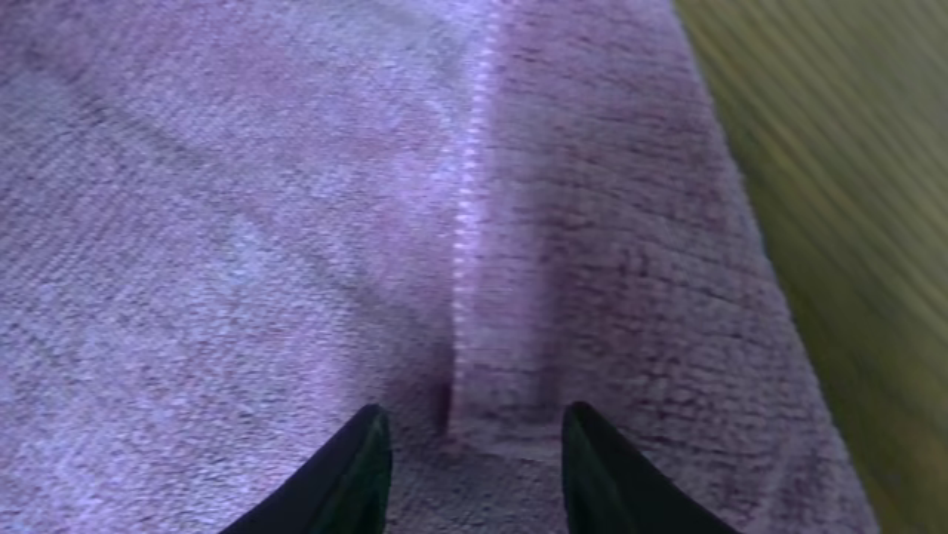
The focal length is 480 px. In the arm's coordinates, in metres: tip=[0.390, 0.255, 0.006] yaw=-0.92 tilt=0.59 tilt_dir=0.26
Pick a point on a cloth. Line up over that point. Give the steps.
Cloth: at (265, 208)
Going straight down, the gripper lands at: (458, 430)
Error right in the picture ≈ -0.041 m
Error up in the picture ≈ 0.048 m
Picture right, in the arm's axes = (cos(yaw), sin(yaw)) = (cos(-0.92), sin(-0.92)) = (0.606, -0.796)
Picture up, in the arm's axes = (-sin(yaw), cos(yaw)) = (0.796, 0.606)
Move = error right · picture right + error up · picture up = -0.041 · (0.606, -0.796) + 0.048 · (0.796, 0.606) = (0.013, 0.062) m
Target = tip + move = (0.390, 0.255) + (0.013, 0.062) = (0.403, 0.317) m
Distance to move = √(0.013² + 0.062²) = 0.063 m
Lined up already (within 0.02 m)? 0.063 ≥ 0.02, so no
